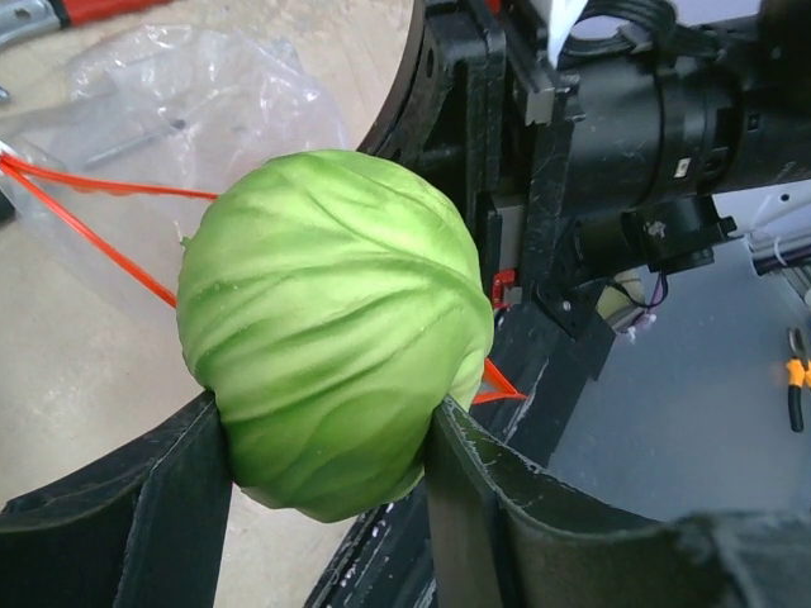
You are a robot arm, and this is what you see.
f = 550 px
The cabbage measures 2.8 inches across.
